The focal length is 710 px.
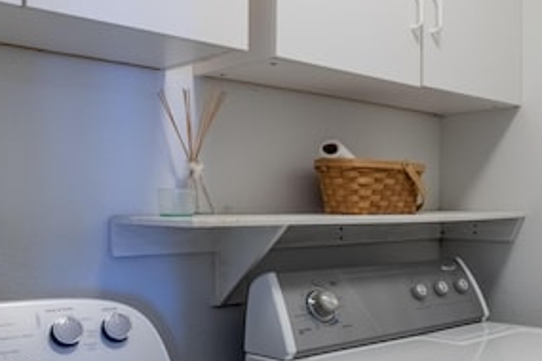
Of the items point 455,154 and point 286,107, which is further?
point 455,154

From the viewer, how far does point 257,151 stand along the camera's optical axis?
188 cm

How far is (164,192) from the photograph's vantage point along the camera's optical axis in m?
1.61

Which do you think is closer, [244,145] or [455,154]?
[244,145]

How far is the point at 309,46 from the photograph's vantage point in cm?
159

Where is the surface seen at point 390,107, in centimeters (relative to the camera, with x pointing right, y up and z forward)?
(38, 23, 222)

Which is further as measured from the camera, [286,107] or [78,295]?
[286,107]

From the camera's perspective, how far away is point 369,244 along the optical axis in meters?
2.13

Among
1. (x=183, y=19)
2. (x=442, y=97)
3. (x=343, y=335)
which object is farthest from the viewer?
(x=442, y=97)

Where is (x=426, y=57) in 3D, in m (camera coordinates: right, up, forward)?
(0.41, 0.32, 1.84)

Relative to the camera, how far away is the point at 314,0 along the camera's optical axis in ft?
5.25

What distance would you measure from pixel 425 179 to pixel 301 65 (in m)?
0.89

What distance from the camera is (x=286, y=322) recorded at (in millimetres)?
1585

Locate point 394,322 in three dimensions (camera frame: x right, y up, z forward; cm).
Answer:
(32, -36, 178)

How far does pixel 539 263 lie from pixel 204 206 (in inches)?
40.4

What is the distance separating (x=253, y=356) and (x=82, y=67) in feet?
2.39

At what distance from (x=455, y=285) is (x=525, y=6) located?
2.93ft

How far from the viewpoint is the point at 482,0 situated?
2.01 meters

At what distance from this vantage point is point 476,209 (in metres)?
2.26

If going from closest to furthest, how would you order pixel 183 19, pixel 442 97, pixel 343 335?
pixel 183 19 < pixel 343 335 < pixel 442 97

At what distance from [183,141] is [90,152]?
224 millimetres

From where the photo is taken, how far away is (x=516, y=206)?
2125 mm

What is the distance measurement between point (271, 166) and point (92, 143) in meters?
0.47
